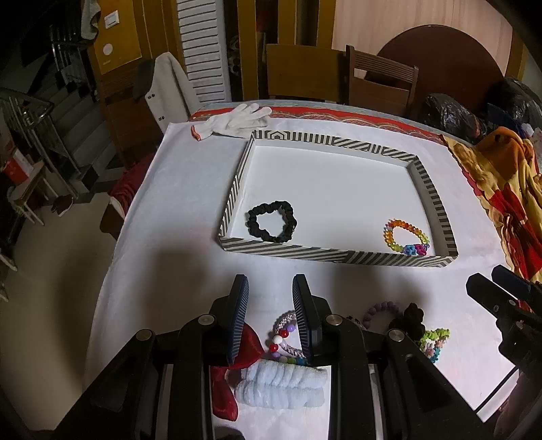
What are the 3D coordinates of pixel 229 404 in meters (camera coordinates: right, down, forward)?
(-0.039, 0.165, 0.138)

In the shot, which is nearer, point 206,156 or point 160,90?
point 206,156

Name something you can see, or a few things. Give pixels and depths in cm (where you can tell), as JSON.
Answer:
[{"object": "multicolour bead bracelet", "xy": [283, 333]}, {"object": "yellow-red blanket", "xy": [501, 189]}, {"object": "white glove", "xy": [234, 120], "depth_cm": 42.7}, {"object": "striped tray", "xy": [335, 255], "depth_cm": 23.0}, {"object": "red bow", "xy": [251, 349], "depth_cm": 16.4}, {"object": "black scrunchie", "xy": [272, 221], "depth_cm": 28.1}]

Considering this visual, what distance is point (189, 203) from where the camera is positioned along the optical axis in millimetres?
303

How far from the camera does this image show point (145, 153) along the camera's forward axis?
2.945 feet

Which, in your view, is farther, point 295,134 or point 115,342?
point 295,134

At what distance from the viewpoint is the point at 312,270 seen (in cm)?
24.4

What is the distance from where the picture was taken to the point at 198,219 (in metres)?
0.286

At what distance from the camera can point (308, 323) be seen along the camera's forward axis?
7.7 cm

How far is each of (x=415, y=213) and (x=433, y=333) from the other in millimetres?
197

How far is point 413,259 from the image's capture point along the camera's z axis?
0.712ft

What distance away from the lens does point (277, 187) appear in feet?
1.035

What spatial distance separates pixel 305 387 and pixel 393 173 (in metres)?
0.375

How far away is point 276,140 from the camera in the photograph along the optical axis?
1.190 feet

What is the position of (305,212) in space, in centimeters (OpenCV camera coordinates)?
(4.7, -2.0, 28.9)

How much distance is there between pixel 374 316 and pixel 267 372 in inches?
5.46

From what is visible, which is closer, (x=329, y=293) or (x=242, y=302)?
(x=242, y=302)

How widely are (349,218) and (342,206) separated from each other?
0.023 metres
